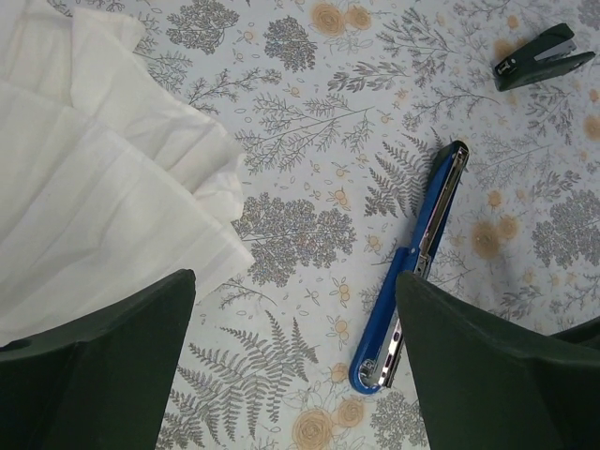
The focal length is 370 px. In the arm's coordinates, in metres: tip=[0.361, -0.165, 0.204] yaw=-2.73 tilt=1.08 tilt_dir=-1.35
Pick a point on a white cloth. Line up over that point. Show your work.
White cloth: pixel (122, 187)
Spot straight below the gripper: (225, 284)
Gap right in the image ~ -0.084 m
Gap up in the image ~ 0.068 m
Image right, in the arm's axes = (cos(yaw), sin(yaw)) = (cos(-2.73), sin(-2.73)) = (-0.916, -0.400)
Image up, in the arm's axes = (-sin(yaw), cos(yaw)) = (0.400, -0.916)
Move = gap right * image right + gap up * image up = -0.084 * (-0.916, -0.400) + 0.068 * (0.400, -0.916) = (0.104, -0.029) m
New position = tip + move = (0.361, -0.165) + (0.104, -0.029) = (0.465, -0.194) m
Distance to move = sqrt(0.104**2 + (-0.029)**2) = 0.108 m
Lined up before moving (within 0.02 m)? 0.108 >= 0.02, so no
